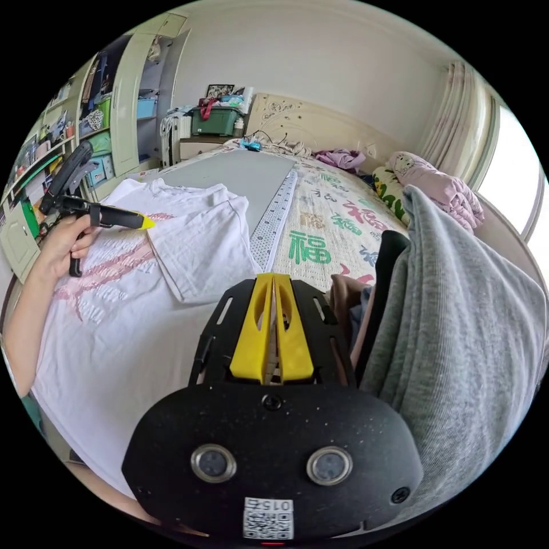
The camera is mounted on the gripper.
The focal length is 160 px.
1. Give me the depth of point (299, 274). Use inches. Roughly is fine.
12 in
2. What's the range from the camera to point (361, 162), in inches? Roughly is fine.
52 in
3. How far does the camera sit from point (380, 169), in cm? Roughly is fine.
114 cm
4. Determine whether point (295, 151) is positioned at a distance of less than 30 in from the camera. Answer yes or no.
no
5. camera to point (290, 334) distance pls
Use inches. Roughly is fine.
3 in
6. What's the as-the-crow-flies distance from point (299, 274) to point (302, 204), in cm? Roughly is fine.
32 cm
